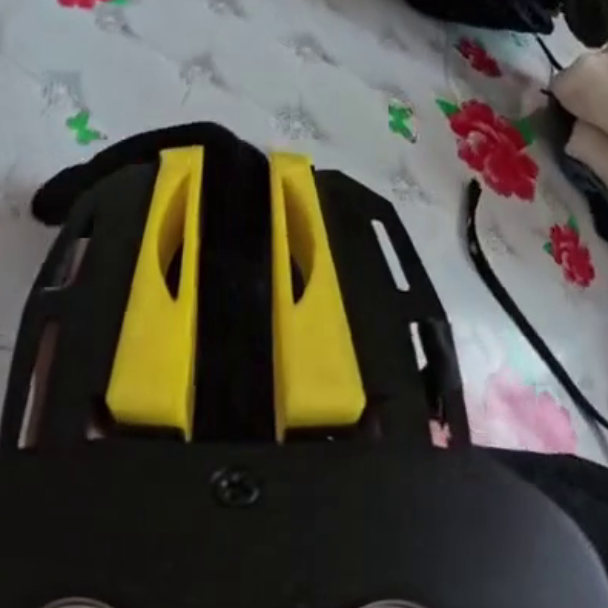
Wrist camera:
Input: Guess how far the spot at pixel x=473, y=406 is from the lens.
Options: 44.2 cm | 26.3 cm
Output: 44.2 cm
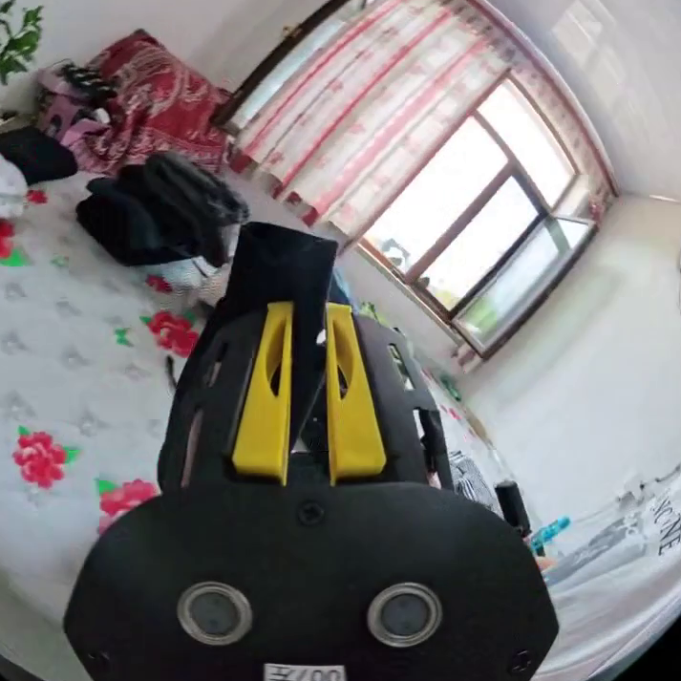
Input: Guess how far the spot at pixel x=493, y=396 is from the lens.
Options: 385.7 cm | 251.9 cm | 164.6 cm
Output: 251.9 cm
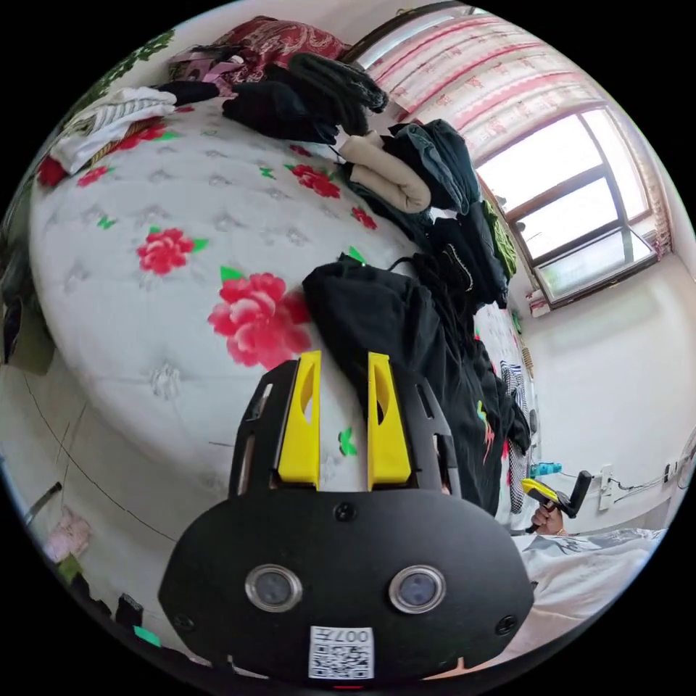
Input: Guess how far the spot at pixel x=485, y=463 is from the lens.
Options: 55.1 cm | 104.5 cm
Output: 55.1 cm
